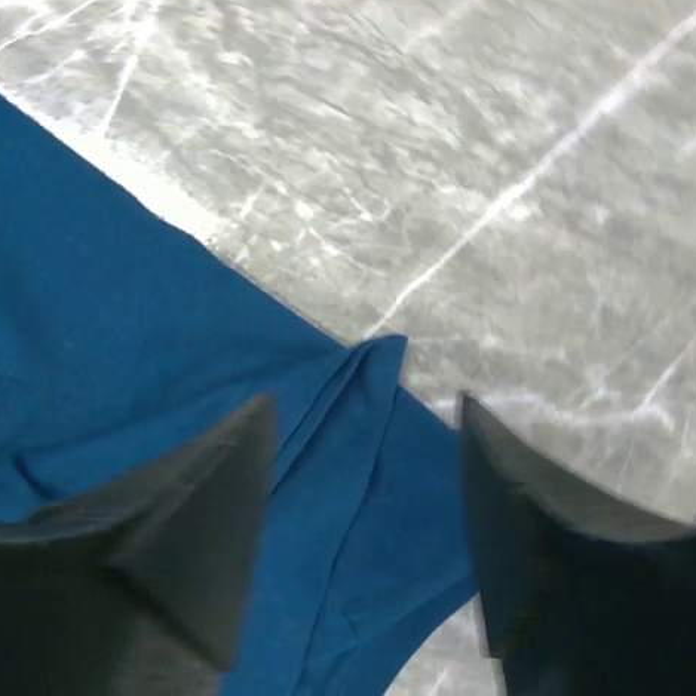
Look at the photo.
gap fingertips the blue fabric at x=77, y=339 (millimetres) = 140
